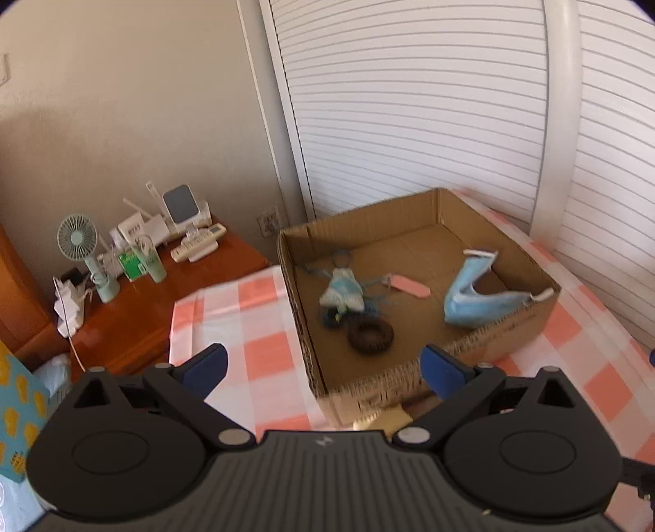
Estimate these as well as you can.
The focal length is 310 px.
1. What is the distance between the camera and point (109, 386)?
70 millimetres from the camera.
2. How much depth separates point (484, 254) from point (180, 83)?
Something like 335 millimetres.
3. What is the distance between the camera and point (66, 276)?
573 millimetres from the camera.
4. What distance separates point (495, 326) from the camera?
Roughly 221 millimetres from the viewpoint.
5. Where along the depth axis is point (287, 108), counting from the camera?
833 millimetres.
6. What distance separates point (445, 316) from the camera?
Around 300 millimetres.
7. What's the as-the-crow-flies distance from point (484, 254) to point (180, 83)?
Estimated: 832 millimetres.
